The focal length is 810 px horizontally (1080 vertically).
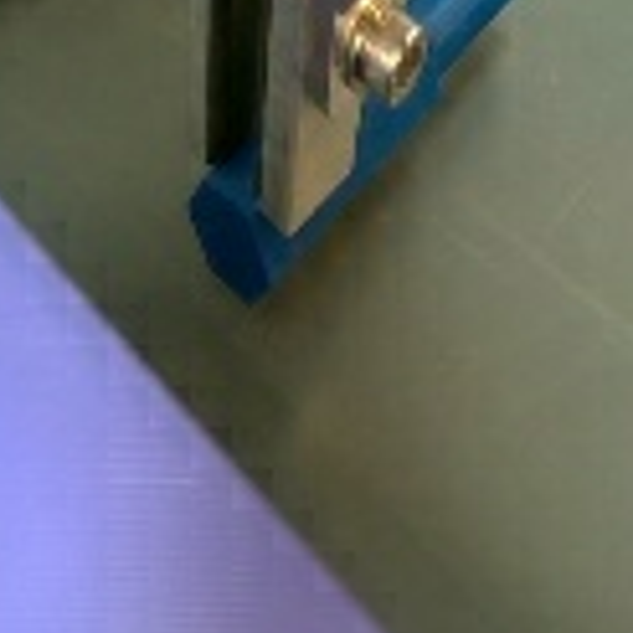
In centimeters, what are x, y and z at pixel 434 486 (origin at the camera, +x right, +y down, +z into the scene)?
(2.2, 2.4, 15.4)

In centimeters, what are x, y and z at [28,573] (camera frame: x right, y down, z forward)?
(-3.1, 2.1, 8.3)

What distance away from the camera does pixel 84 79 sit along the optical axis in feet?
0.653

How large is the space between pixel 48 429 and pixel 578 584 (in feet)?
0.323

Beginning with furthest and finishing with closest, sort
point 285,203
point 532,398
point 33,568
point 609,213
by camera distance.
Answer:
1. point 609,213
2. point 532,398
3. point 285,203
4. point 33,568

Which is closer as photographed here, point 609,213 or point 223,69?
point 223,69

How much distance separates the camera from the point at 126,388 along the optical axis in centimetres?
9.5

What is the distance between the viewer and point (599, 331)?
0.173 m

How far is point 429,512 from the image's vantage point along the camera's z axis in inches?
5.96

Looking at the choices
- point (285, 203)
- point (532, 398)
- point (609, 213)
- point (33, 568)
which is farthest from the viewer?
point (609, 213)

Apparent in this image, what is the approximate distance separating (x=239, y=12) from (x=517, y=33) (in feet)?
0.331

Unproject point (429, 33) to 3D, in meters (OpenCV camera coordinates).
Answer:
(0.025, -0.048, 0.185)

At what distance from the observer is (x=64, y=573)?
8.4 cm

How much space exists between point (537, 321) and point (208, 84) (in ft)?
0.255

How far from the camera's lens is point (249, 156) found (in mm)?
160

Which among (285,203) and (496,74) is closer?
(285,203)

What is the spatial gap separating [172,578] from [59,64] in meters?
0.144

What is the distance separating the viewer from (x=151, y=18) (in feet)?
0.692

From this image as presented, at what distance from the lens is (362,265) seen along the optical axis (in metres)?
0.177

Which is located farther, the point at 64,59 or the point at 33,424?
the point at 64,59

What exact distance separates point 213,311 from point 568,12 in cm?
11.8

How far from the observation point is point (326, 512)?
15.0 centimetres

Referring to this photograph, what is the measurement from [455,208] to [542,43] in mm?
52
